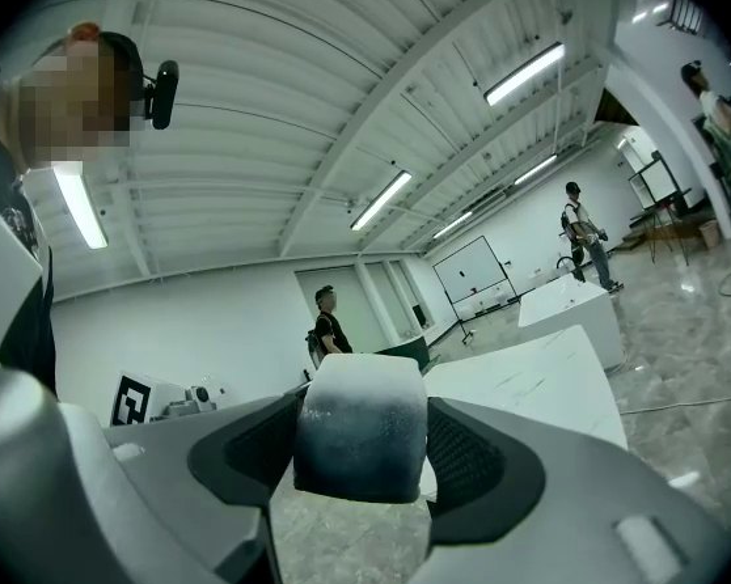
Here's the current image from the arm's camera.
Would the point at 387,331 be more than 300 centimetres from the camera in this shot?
yes
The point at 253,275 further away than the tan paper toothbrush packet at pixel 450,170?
I'd need a view that shows the tan paper toothbrush packet, and this one doesn't.
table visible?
yes
